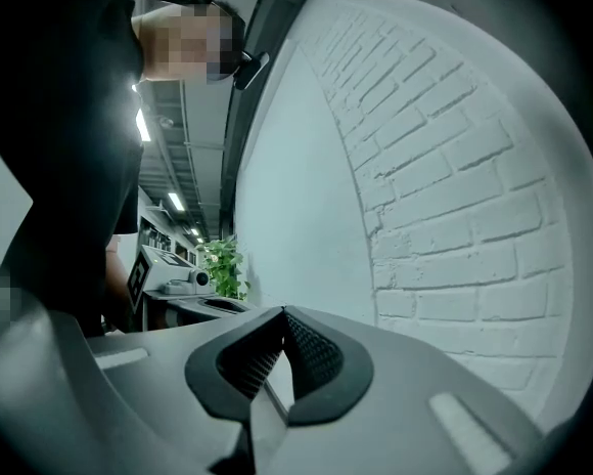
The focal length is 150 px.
<question>please estimate depth for the spot at pixel (374, 264)
Report lengths in cm. Round it.</question>
<answer>That's 38cm.</answer>
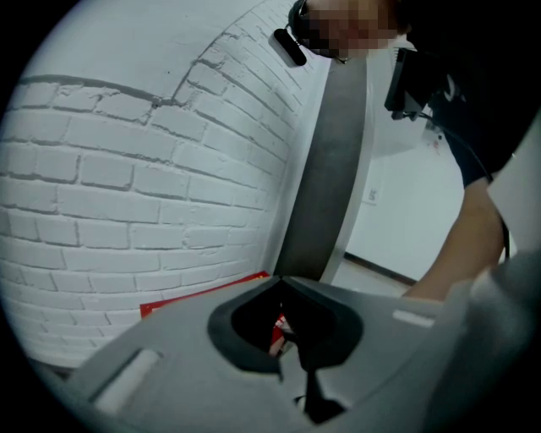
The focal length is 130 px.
<question>please estimate depth for the spot at pixel (207, 241)
Report lengths in cm. Round it.</question>
<answer>That's 32cm.</answer>
